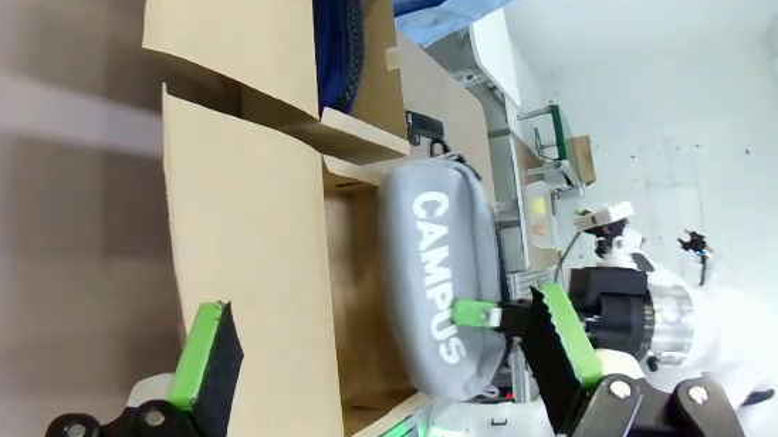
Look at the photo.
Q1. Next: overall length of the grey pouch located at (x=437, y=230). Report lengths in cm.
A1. about 20.6 cm

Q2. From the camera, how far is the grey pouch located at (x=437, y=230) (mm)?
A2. about 425 mm

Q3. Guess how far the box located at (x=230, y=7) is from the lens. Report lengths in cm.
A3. about 31.1 cm

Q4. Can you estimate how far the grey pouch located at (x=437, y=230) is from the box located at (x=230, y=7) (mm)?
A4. about 242 mm

